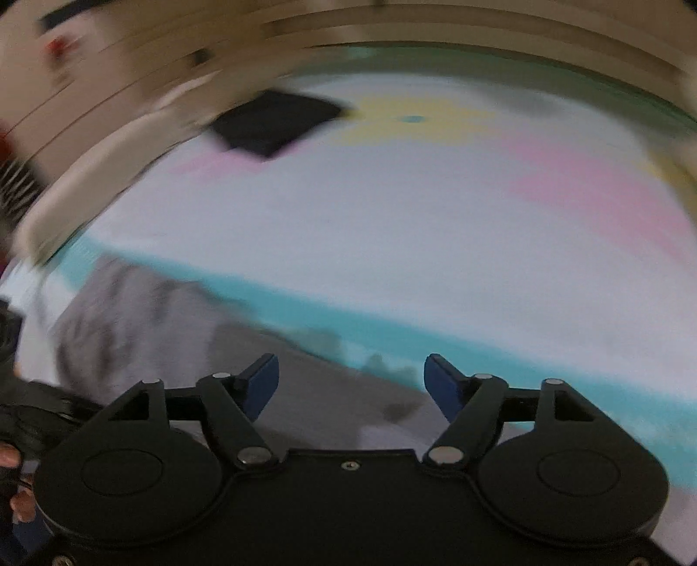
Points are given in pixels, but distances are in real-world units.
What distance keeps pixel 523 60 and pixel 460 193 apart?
2.823ft

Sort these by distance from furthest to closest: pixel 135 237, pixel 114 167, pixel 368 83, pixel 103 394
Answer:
pixel 368 83
pixel 114 167
pixel 135 237
pixel 103 394

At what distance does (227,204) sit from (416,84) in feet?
2.013

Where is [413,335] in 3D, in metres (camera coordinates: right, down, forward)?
(0.048, 0.034, 0.260)

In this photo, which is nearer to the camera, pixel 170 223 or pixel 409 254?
pixel 409 254

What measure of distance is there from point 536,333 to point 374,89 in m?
0.718

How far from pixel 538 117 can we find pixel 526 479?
0.756 m

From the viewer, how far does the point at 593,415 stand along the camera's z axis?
0.066 metres

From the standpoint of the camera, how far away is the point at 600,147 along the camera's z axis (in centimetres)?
47.0

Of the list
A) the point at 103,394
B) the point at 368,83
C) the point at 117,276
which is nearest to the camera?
the point at 103,394

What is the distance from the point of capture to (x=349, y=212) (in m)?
0.382

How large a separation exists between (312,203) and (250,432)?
36.9 cm

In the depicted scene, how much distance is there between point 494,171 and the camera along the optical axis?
1.358 ft

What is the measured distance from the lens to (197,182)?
1.630 ft

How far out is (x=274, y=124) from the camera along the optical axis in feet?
1.795

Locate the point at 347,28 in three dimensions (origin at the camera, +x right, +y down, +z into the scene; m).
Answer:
(-0.026, -0.960, 0.898)

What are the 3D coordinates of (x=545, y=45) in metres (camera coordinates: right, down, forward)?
(0.617, -0.796, 0.685)

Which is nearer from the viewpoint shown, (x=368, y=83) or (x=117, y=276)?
(x=117, y=276)

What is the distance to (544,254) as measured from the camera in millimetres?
301

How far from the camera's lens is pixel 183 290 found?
11.56 inches

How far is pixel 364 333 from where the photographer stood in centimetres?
26.7

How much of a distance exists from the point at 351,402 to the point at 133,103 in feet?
3.397

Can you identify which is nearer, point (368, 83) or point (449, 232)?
point (449, 232)
